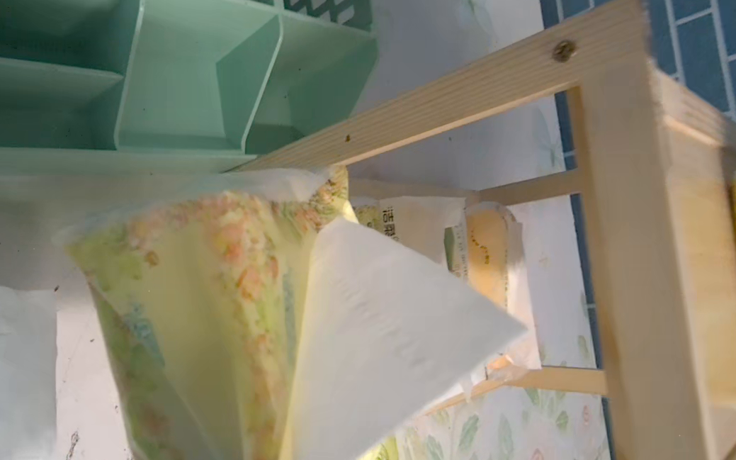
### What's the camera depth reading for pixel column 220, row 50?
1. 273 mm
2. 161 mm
1

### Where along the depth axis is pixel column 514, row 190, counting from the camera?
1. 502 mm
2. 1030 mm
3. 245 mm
1

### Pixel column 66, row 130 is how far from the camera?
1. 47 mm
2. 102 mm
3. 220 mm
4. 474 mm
3

